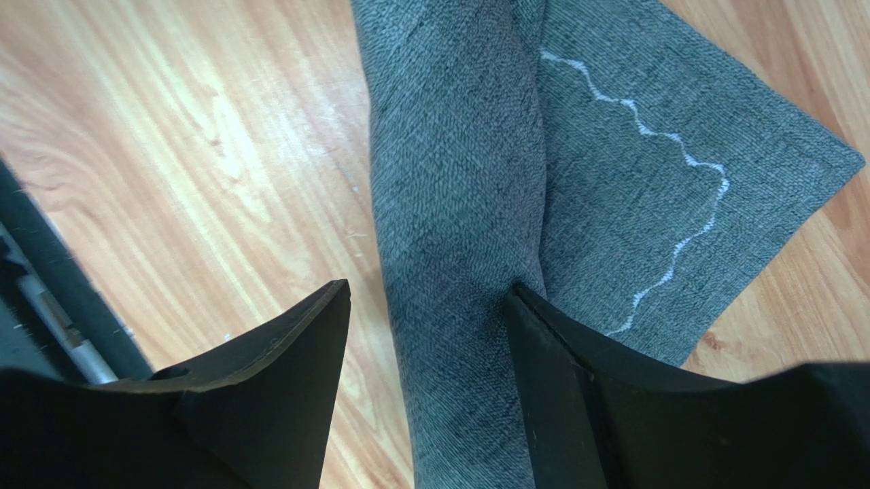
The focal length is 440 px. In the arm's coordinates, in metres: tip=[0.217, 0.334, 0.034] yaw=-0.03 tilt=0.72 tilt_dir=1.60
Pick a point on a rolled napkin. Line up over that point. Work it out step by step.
Rolled napkin: pixel (455, 204)
Going straight down, the gripper lands at: (427, 293)
Error right in the image ≈ 0.010 m
Error up in the image ≈ 0.031 m
Image right, in the arm's axes = (cos(yaw), sin(yaw)) = (cos(-0.03), sin(-0.03)) = (1.000, -0.030)
Image up, in the arm's axes = (-sin(yaw), cos(yaw)) = (0.030, 1.000)
Move = error right × image right + error up × image up = 0.010 × (1.000, -0.030) + 0.031 × (0.030, 1.000) = (0.011, 0.031) m
Target = tip + move = (0.217, 0.334) + (0.011, 0.031) = (0.228, 0.365) m
Distance to move = √(0.011² + 0.031²) = 0.033 m
Lined up to begin with (within 0.02 m)? 0.033 ≥ 0.02, so no
